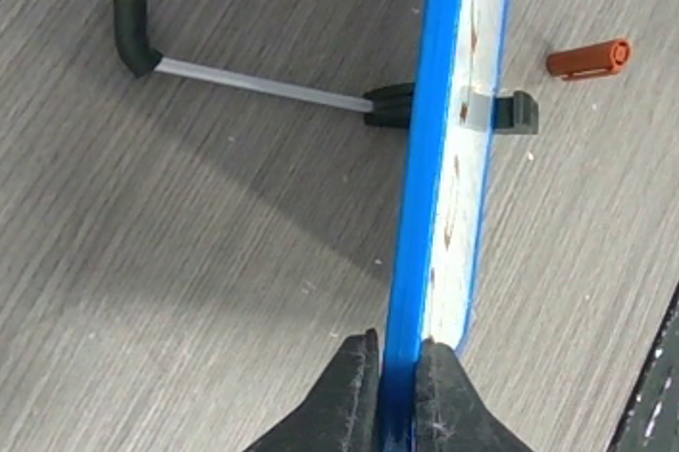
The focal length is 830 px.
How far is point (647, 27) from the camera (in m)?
0.426
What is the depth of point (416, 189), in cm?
13.1
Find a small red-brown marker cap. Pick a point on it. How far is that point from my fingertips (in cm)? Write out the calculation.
Where the fingertips would meet: at (391, 357), depth ≈ 14.9 cm
Small red-brown marker cap: at (595, 60), depth ≈ 36.5 cm
Forward = object depth − fingertip depth = 36.5 − 14.9 = 21.6 cm
Right of the fingertips ≈ 8.6 cm
Down from the fingertips ≈ -10.4 cm
Straight-line distance = √(forward² + right² + down²) = √(21.6² + 8.6² + (-10.4)²) = 25.5 cm
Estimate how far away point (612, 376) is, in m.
0.425
